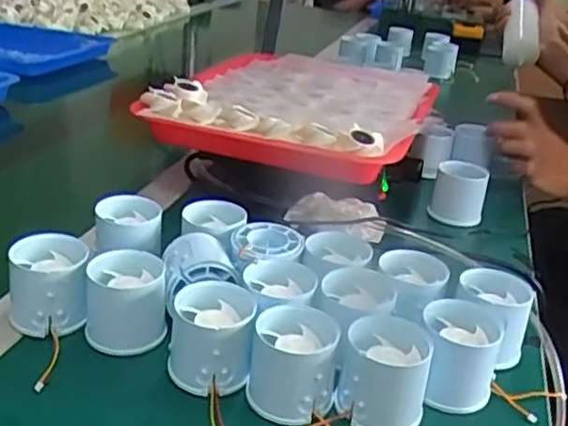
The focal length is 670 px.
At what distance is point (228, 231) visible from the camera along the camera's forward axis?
0.518m

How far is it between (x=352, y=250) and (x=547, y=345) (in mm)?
161

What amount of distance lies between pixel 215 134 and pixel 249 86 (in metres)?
0.196

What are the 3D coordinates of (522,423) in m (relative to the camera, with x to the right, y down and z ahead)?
(0.149, 0.132, 0.418)

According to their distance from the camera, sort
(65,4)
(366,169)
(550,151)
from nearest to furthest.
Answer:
(366,169) → (550,151) → (65,4)

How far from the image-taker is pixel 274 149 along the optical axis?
1.881 ft

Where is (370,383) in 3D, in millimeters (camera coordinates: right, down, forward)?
(50, 99, 386)

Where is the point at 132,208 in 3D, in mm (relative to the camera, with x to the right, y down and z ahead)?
(-123, -4, 543)

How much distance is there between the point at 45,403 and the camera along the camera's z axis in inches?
15.57

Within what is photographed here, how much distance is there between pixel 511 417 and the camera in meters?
0.422

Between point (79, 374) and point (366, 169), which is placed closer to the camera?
point (79, 374)

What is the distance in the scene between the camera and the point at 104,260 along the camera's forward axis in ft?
1.516

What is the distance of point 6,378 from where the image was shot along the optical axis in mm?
407

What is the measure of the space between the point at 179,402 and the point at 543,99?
2.942ft

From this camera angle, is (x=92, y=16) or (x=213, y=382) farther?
(x=92, y=16)

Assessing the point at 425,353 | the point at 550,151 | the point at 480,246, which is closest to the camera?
the point at 425,353

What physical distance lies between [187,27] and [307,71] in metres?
1.122

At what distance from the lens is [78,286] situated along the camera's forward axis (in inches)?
17.22

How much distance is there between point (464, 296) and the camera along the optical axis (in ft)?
1.462

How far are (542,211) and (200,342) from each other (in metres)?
0.648

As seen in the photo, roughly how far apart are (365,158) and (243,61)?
383 mm

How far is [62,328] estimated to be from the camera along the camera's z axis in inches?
17.90

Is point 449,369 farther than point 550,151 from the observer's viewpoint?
No
